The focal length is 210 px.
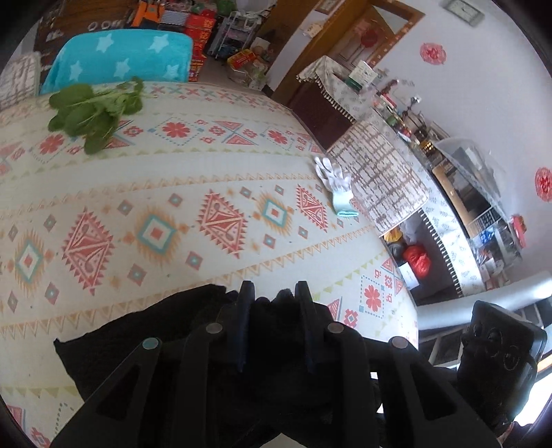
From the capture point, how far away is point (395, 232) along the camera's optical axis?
4.902 feet

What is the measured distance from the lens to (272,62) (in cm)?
245.0

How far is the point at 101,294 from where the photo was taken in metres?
0.159

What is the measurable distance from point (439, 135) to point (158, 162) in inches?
70.69

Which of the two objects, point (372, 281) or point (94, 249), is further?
point (372, 281)

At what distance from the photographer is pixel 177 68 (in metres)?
0.424

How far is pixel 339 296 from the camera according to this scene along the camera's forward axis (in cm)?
32.4

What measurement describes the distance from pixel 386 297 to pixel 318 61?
6.027 ft

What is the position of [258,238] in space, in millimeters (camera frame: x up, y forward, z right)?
(-10, 301, -23)

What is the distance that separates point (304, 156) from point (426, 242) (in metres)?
1.421

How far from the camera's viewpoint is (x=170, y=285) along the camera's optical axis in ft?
0.682

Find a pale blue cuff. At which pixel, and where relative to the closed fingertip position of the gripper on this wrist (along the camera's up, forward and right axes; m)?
(343,203), offset (0.099, 0.334, 0.157)

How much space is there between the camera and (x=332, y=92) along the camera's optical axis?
4.354 ft

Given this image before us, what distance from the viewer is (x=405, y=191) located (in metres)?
0.676

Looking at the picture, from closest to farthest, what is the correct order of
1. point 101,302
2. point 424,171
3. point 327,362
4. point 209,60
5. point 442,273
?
point 327,362
point 101,302
point 424,171
point 442,273
point 209,60

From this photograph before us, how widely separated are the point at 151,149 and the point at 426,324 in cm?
157.6

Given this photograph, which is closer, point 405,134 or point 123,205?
point 123,205

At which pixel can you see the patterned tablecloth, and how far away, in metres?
(207, 165), 0.324 metres

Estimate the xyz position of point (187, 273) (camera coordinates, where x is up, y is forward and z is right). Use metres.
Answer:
(-0.047, 0.225, -0.099)
